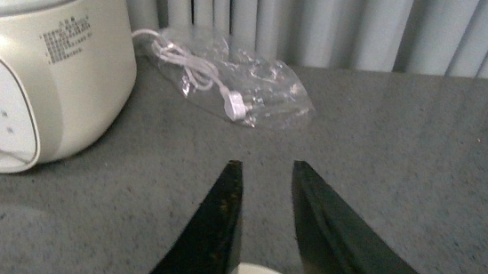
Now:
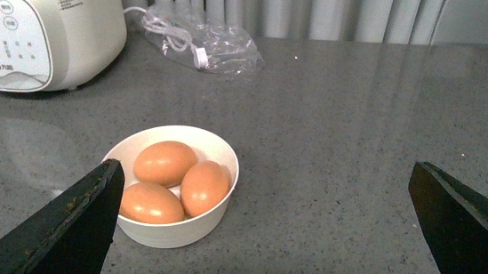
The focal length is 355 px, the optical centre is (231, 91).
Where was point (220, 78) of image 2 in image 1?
[262, 135]
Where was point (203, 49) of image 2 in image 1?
[238, 95]
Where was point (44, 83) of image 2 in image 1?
[27, 162]
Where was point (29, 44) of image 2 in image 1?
[5, 113]
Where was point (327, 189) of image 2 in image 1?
out of view
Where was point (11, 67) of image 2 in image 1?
out of view
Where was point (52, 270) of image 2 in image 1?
on the gripper
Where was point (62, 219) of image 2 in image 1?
on the gripper
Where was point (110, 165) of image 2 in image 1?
on the gripper
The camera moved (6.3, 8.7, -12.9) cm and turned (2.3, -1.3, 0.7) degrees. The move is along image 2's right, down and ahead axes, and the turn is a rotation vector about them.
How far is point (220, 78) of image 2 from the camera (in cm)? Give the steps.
In image 1: (262, 135)
Lens distortion: small
With the camera's turn undone = (262, 135) rotated by (-2.3, 1.3, -0.7) degrees = (271, 149)
Shift in y = 149 - 78 = 71 px
Pixels from centre = 149 - 91 = 58 px
Depth = (focal length * move down - pixels from centre * move ahead) / shift = (355 * 8.7 - 58 * (-12.9)) / 71 = (3088.5 - (-748.2)) / 71 = 3836.7 / 71 = 54.0 cm
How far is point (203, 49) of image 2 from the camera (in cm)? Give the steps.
In image 1: (238, 95)
Lens distortion: small
With the camera's turn undone = (238, 95) rotated by (-2.3, 1.3, -0.7) degrees = (246, 109)
Shift in y = 109 - 49 = 60 px
Pixels from centre = 109 - 91 = 18 px
Depth = (focal length * move down - pixels from centre * move ahead) / shift = (355 * 8.7 - 18 * (-12.9)) / 60 = (3088.5 - (-232.2)) / 60 = 3320.7 / 60 = 55.3 cm
